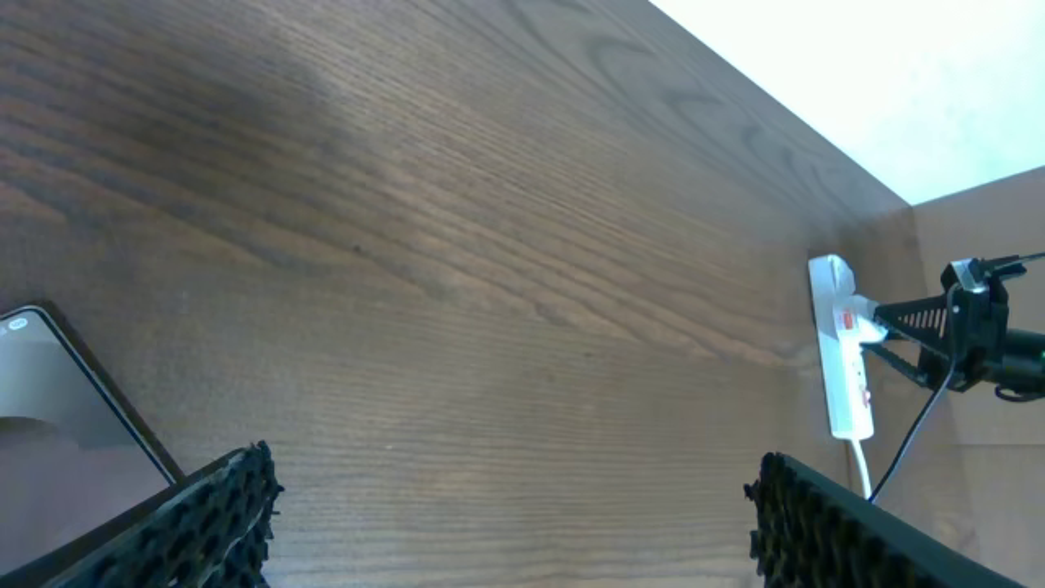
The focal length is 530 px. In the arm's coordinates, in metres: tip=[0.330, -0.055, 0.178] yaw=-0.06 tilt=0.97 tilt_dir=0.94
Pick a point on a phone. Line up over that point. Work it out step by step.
Phone: at (85, 463)
Where the gripper would land: (263, 469)
Gap right in the image ≈ -0.063 m
Gap up in the image ≈ 0.001 m
Image right, in the arm's axes = (cos(yaw), sin(yaw)) = (cos(-0.06), sin(-0.06)) = (0.998, -0.060)
Image up, in the arm's axes = (-sin(yaw), cos(yaw)) = (0.060, 0.998)
Move = gap right · image right + gap up · image up = -0.063 · (0.998, -0.060) + 0.001 · (0.060, 0.998) = (-0.063, 0.005) m
Goal = tip + move = (0.330, -0.055) + (-0.063, 0.005) = (0.267, -0.050) m
Distance to move = √((-0.063)² + 0.005²) = 0.063 m
Lined up already (within 0.02 m)? 0.063 ≥ 0.02, so no
